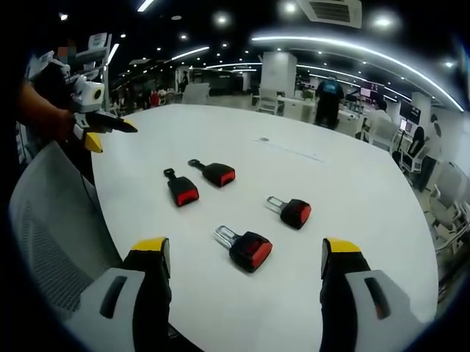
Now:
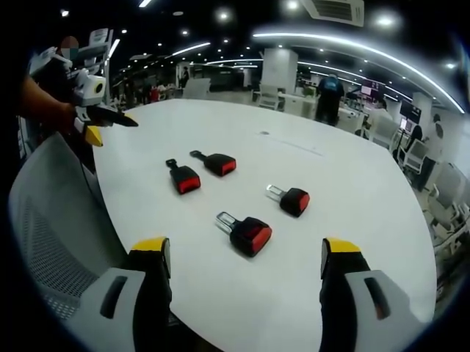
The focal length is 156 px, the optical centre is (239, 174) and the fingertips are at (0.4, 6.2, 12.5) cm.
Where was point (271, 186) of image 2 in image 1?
[271, 197]
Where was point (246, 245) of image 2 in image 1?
[246, 262]
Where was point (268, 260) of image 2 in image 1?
[268, 275]
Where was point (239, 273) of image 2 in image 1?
[239, 287]
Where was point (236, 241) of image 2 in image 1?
[235, 257]
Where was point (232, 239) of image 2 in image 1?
[232, 254]
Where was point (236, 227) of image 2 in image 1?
[236, 242]
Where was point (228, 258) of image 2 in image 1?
[228, 273]
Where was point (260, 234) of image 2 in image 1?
[260, 250]
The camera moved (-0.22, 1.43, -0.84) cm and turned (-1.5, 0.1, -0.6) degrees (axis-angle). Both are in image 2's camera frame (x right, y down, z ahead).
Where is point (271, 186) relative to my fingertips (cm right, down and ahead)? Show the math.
Match in image 1: (271, 197)
Lens distortion: small
Without the rotation = (271, 197) rotated by (1.5, -0.1, 0.6) degrees = (270, 193)
Parallax in y = 193 - 186 = 7 px, too small to triangulate
Estimated depth ≈ 33.9 cm
Right of the camera = (x - centre x) * depth / focal length = (271 - 239) * 33.9 / 156 = 7.0 cm
Down from the camera = (y - centre y) * depth / focal length = (186 - 174) * 33.9 / 156 = 2.6 cm
Offset = (right, down, depth) - fingertips = (7.0, 2.6, 33.9) - (0.4, 6.2, 12.5) = (6.6, -3.6, 21.4) cm
Would the fingertips close on that exact spot? no
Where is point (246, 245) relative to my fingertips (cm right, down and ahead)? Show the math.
Match in image 1: (246, 262)
Lens distortion: too large to triangulate
Estimated depth ≈ 19.2 cm
Right of the camera ≈ 0.9 cm
Down from the camera ≈ 9.5 cm
Offset = (right, down, depth) - fingertips = (0.9, 9.5, 19.2) - (0.4, 6.2, 12.5) = (0.5, 3.3, 6.7) cm
Would the fingertips close on that exact spot? no
